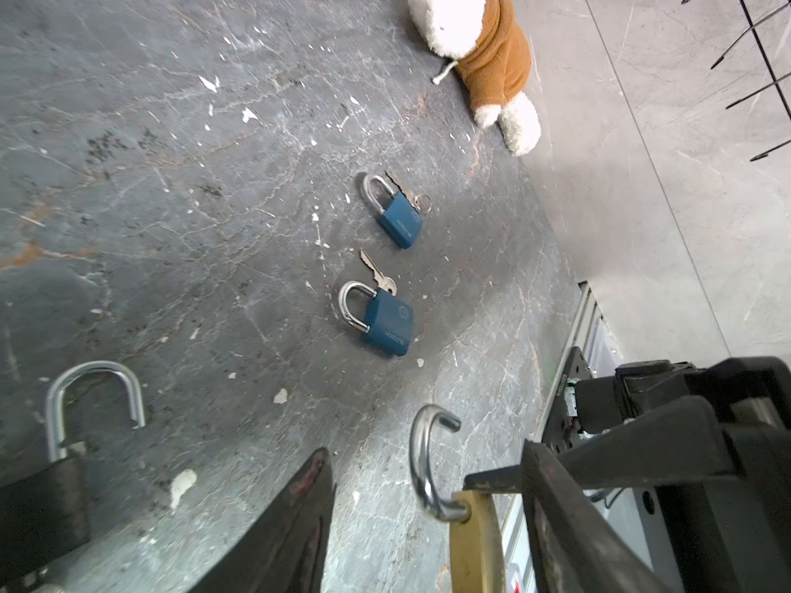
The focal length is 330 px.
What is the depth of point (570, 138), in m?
0.620
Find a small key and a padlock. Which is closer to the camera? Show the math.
Small key: at (386, 282), depth ≈ 26.4 cm
Padlock: at (389, 316), depth ≈ 23.8 cm
Compare the depths: 23.8 < 26.4
Answer: padlock
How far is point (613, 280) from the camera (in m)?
0.664
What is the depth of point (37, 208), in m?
0.133
